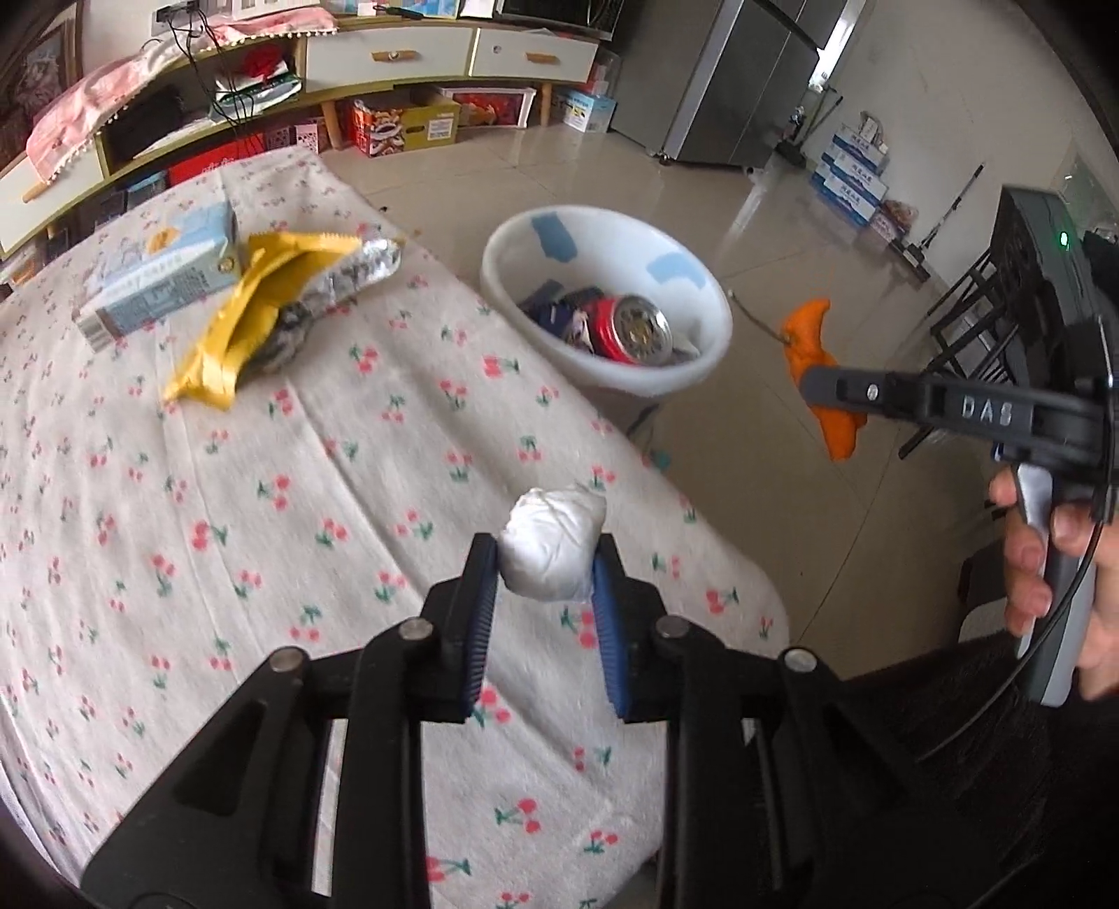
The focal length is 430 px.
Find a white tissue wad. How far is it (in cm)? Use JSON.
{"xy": [553, 553], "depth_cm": 10.9}
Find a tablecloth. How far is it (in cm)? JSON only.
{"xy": [210, 525], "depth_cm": 13.2}
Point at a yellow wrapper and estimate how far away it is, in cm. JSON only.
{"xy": [259, 315], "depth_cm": 16.1}
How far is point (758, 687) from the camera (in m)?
0.060
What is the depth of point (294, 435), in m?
0.160
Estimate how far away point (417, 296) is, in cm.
22.3
